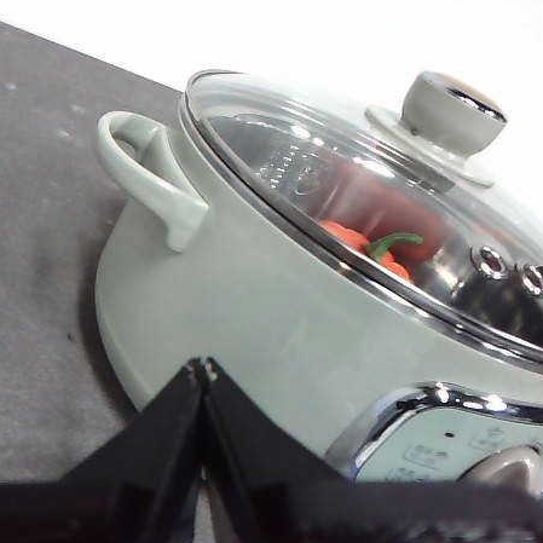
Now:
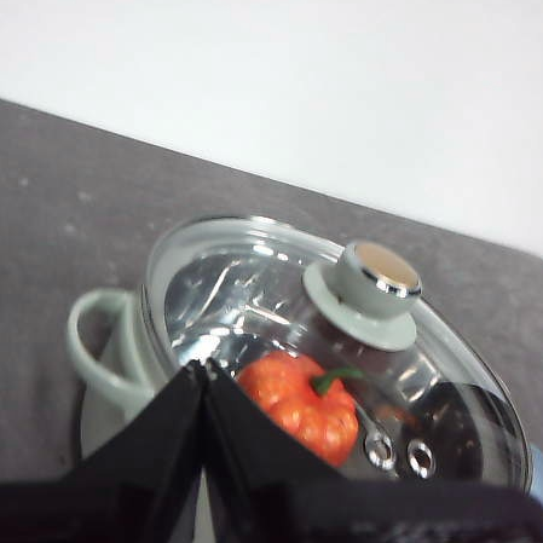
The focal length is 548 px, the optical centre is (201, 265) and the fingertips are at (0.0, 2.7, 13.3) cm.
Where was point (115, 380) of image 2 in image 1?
[161, 181]
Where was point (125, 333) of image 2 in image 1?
[163, 152]
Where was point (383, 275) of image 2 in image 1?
[469, 94]
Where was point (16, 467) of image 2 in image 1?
[17, 339]
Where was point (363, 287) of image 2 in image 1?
[447, 105]
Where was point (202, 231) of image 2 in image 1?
[238, 89]
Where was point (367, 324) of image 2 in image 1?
[445, 156]
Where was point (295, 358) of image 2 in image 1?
[344, 230]
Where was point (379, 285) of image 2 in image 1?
[466, 102]
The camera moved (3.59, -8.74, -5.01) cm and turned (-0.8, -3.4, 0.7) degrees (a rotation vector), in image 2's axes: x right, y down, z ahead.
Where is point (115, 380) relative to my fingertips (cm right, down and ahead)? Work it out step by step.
Same point in image 1: (161, 181)
Lens distortion: small
With the camera's turn undone = (161, 181) rotated by (0.8, 3.4, -0.7) degrees = (192, 174)
Shift in y = 174 - 380 = -206 px
Pixels from centre = 174 - 265 = -91 px
Depth = (focal length · move down - pixels from centre · move ahead) / shift = (548 · (-8.74) - (-91) · (-5.01)) / (-206) = (-4789.52 - 455.91) / (-206) = -5245.43 / (-206) = 25.5 cm
Right of the camera = (x - centre x) · depth / focal length = (115 - 201) · 25.5 / 548 = -4.0 cm
Down from the camera = (y - centre y) · depth / focal length = (380 - 265) · 25.5 / 548 = 5.4 cm
From the fingertips = (right, down, depth) - fingertips = (-4.0, 5.4, 25.5) - (0.0, 2.7, 13.3) = (-4.0, 2.7, 12.2) cm
Between the fingers? no
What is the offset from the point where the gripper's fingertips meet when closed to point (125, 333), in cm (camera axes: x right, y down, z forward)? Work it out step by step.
Same point in image 1: (163, 152)
Lens distortion: small
With the camera's turn undone = (163, 152) rotated by (0.8, 3.4, -0.7) degrees = (194, 145)
Shift in y = 145 - 333 = -188 px
Pixels from centre = 145 - 265 = -120 px
Depth = (focal length · move down - pixels from centre · move ahead) / shift = (548 · (-8.74) - (-120) · (-5.01)) / (-188) = (-4789.52 - 601.2) / (-188) = -5390.72 / (-188) = 28.7 cm
Right of the camera = (x - centre x) · depth / focal length = (125 - 201) · 28.7 / 548 = -4.0 cm
Down from the camera = (y - centre y) · depth / focal length = (333 - 265) · 28.7 / 548 = 3.6 cm
From the fingertips = (right, down, depth) - fingertips = (-4.0, 3.6, 28.7) - (0.0, 2.7, 13.3) = (-4.0, 0.9, 15.4) cm
Between the fingers? no
